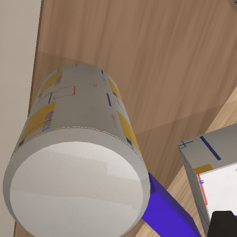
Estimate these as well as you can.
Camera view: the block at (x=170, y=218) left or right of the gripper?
right
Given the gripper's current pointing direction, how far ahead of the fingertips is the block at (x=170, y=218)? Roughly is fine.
101 mm
